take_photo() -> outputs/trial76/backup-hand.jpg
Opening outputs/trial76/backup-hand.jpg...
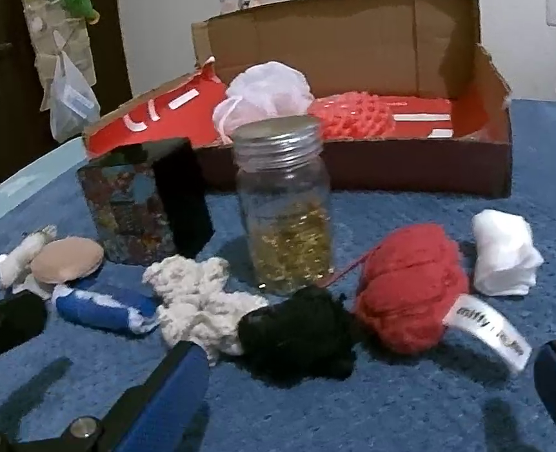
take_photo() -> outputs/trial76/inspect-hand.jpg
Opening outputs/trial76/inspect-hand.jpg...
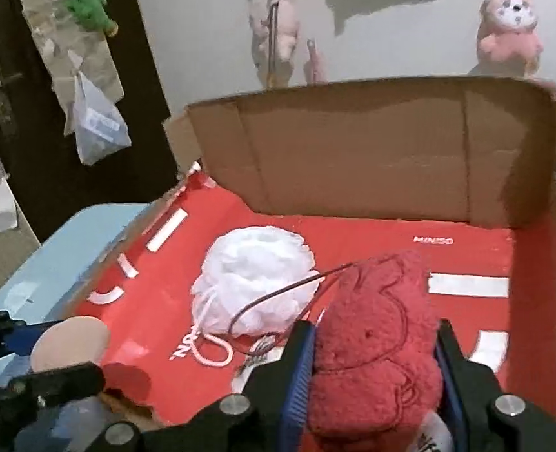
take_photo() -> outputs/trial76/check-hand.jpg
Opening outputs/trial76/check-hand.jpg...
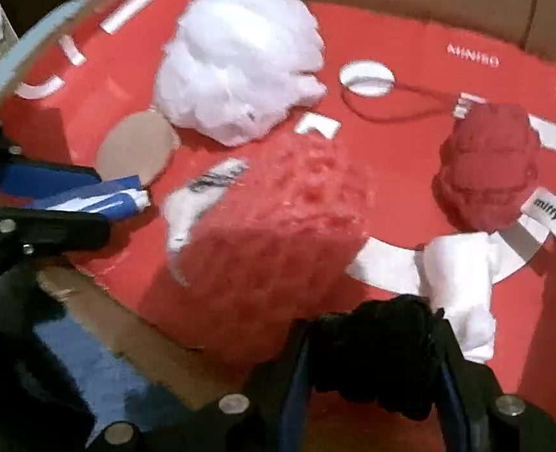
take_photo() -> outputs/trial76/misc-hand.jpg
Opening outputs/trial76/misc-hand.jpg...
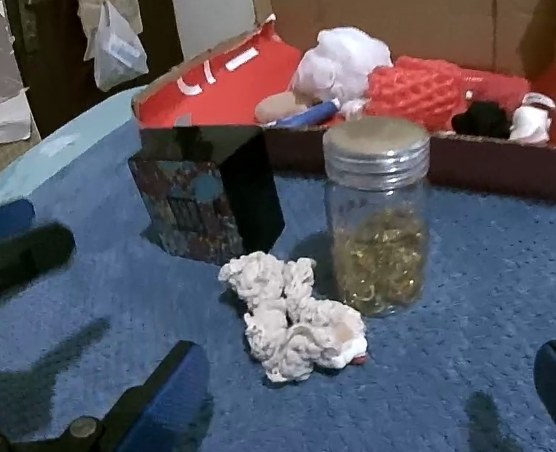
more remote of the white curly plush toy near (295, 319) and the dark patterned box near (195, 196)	The dark patterned box
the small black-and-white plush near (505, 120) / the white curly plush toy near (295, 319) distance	0.21m
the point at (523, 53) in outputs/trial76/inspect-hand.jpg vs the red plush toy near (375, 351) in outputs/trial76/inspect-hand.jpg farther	The point at (523, 53) in outputs/trial76/inspect-hand.jpg
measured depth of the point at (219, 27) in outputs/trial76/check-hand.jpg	0.16m
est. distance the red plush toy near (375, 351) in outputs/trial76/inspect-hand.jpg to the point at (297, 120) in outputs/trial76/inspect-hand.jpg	0.28m
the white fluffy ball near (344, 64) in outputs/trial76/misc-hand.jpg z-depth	0.31m
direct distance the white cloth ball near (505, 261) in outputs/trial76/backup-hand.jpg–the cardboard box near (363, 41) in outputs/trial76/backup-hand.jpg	0.38m
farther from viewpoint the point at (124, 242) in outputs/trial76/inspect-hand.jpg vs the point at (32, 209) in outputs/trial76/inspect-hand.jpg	The point at (32, 209) in outputs/trial76/inspect-hand.jpg
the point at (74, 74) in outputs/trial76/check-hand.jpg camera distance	0.25m
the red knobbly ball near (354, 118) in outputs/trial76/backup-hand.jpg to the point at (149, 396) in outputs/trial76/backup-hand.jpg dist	0.24m
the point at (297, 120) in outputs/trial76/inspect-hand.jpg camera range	0.35m
